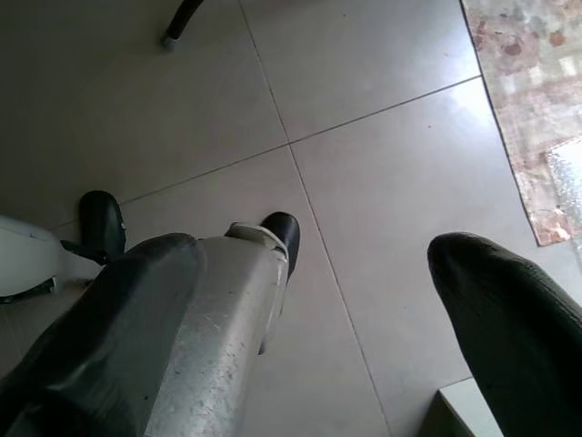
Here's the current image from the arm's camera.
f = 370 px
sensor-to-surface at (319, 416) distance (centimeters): 66.8
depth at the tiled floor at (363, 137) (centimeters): 63.7
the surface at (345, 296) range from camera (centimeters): 65.4
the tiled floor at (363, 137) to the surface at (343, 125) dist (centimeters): 4.0
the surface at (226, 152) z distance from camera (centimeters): 64.1
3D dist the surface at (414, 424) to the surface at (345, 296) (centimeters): 26.9
